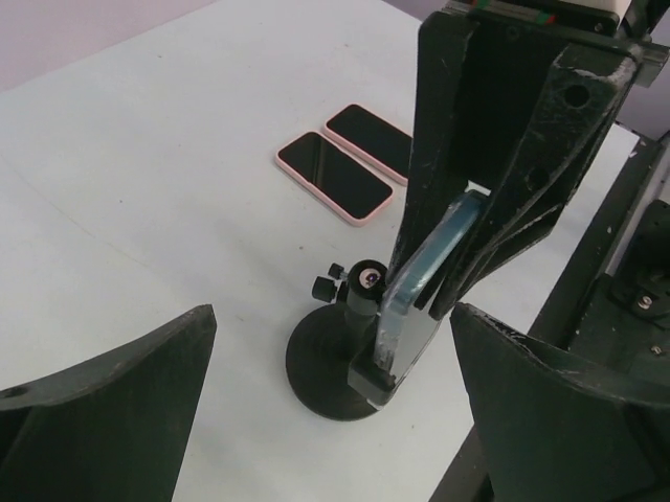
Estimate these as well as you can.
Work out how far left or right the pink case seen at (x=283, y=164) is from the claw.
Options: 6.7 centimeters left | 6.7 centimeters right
6.7 centimeters left
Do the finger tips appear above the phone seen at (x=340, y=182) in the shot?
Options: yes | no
no
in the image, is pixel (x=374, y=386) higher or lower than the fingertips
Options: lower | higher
lower
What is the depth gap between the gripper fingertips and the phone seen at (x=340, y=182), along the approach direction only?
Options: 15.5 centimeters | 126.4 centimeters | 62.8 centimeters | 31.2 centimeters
31.2 centimeters
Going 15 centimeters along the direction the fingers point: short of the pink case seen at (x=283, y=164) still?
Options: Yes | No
Yes
